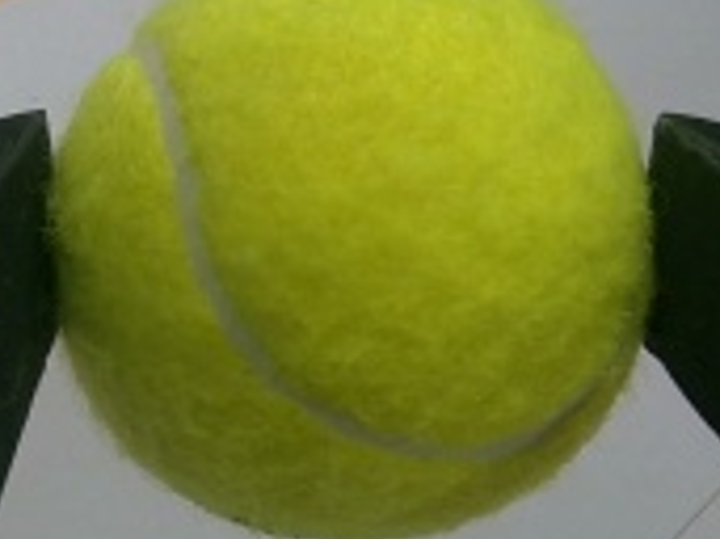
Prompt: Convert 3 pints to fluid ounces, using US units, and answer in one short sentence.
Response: Three US pints equal 48 US fluid ounces.

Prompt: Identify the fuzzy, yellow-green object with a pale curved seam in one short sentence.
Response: It is a tennis ball.

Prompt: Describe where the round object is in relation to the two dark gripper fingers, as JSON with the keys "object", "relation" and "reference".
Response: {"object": "round object", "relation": "between", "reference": "two dark gripper fingers"}

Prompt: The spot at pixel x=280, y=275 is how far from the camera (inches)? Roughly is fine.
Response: 3 inches.

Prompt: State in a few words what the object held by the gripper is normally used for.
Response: playing tennis

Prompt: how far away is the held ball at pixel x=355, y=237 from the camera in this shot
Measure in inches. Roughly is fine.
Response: 3 inches.

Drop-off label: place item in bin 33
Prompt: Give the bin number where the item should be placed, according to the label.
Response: bin 33

